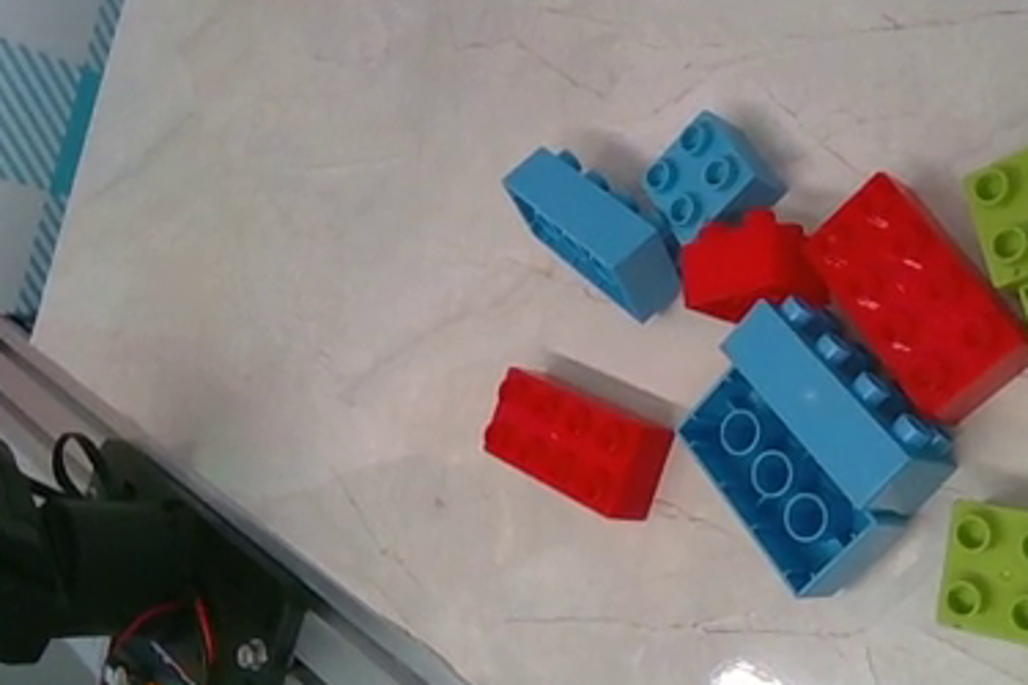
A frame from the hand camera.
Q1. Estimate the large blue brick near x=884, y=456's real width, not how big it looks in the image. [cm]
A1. Looks like 2.8 centimeters.

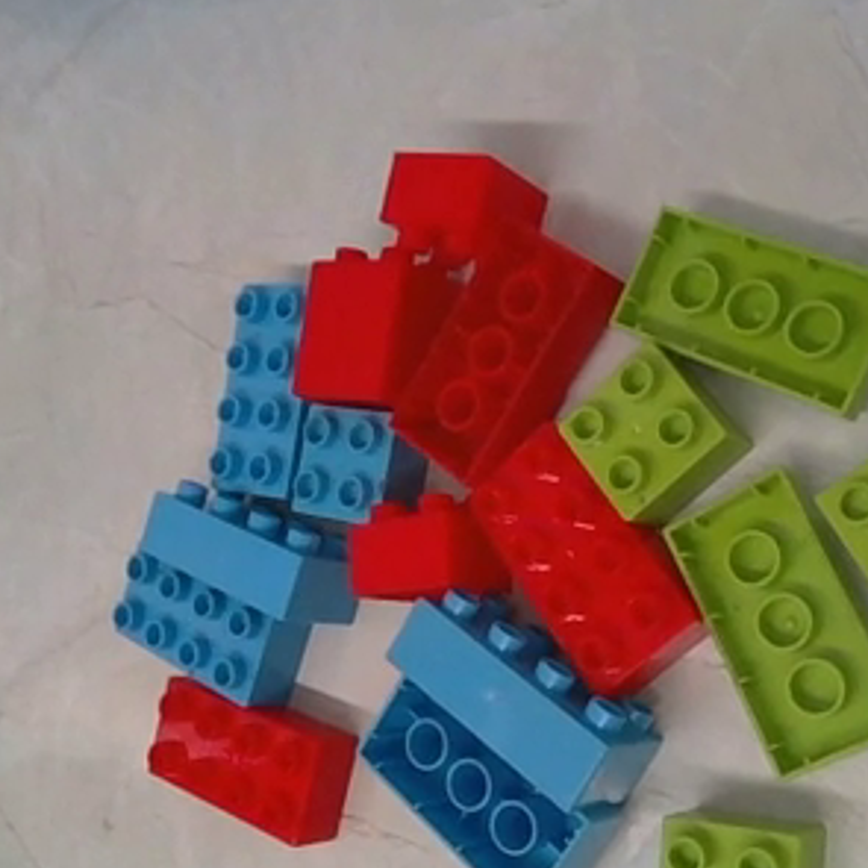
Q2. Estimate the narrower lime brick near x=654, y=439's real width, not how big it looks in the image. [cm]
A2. Looks like 3.2 centimeters.

